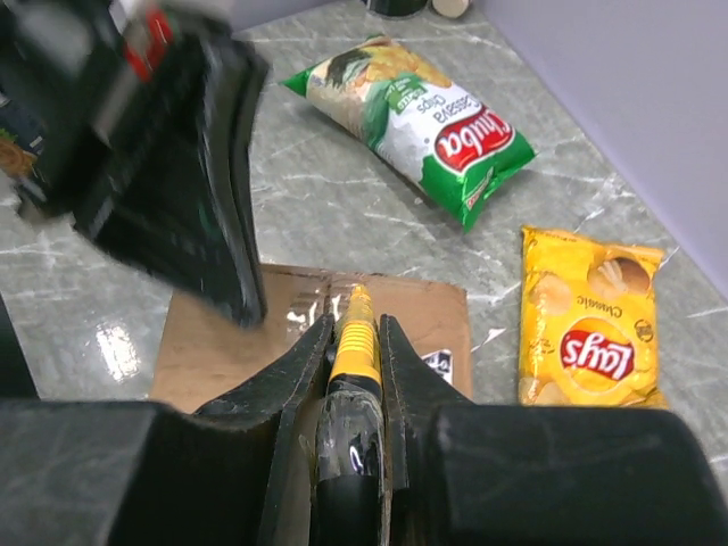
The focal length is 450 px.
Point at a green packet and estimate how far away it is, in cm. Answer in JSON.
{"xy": [418, 120], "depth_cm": 46.0}
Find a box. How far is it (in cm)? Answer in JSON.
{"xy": [208, 355], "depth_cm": 25.9}
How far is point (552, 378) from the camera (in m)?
0.45
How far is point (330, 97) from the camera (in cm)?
49.2
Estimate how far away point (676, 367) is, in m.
0.50
